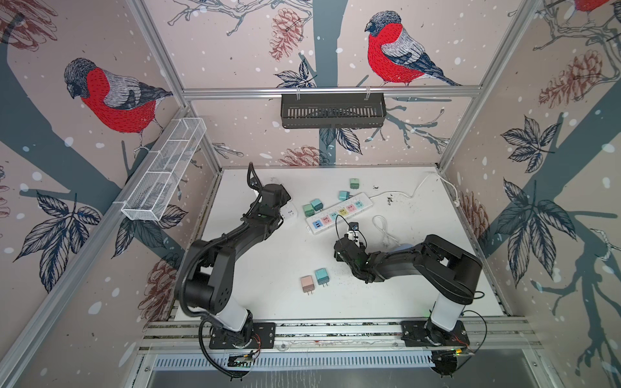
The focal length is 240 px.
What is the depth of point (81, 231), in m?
0.572
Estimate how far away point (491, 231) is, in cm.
92.2
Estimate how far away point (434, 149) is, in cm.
120.1
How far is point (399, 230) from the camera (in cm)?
99.4
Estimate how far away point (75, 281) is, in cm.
51.2
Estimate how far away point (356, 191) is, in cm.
112.0
